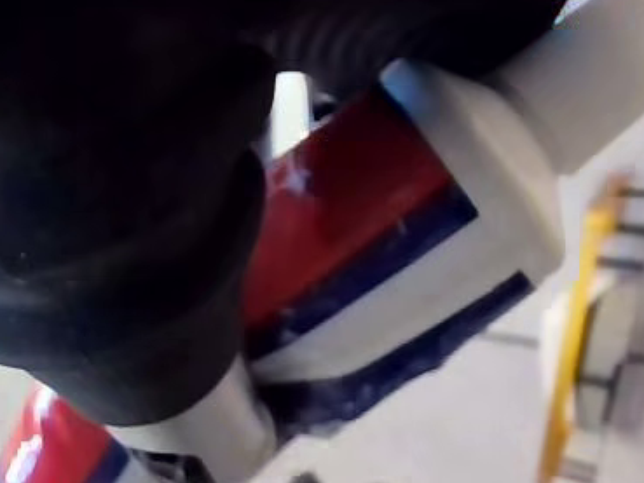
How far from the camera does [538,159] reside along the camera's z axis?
0.084 m

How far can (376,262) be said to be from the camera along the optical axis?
86 millimetres

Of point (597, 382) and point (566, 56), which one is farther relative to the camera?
point (597, 382)

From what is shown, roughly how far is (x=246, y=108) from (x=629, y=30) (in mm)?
57

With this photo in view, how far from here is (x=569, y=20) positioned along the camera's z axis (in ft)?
0.260

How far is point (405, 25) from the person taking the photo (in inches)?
2.81

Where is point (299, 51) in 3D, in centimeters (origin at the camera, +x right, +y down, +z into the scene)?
(-0.3, -2.6, 7.5)

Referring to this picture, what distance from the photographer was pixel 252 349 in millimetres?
90

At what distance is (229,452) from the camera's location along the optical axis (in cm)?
9.0

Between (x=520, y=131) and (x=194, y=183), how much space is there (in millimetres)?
48

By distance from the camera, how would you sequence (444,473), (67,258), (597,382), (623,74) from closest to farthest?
(67,258), (623,74), (597,382), (444,473)

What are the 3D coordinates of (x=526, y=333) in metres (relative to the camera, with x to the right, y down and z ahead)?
(0.219, 0.100, 0.570)

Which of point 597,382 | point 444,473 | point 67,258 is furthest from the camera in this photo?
point 444,473

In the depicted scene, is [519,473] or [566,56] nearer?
[566,56]

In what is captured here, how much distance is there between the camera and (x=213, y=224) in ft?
0.231

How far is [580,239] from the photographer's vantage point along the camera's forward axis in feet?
1.704

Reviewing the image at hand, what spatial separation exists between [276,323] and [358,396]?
24mm

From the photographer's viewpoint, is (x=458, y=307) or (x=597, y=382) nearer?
(x=458, y=307)

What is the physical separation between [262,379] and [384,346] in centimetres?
2.3

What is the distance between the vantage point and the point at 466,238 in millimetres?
85

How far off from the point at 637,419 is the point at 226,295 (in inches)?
23.34

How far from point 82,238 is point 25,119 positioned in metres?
0.015

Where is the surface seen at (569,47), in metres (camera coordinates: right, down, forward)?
(0.035, -0.027, 0.080)
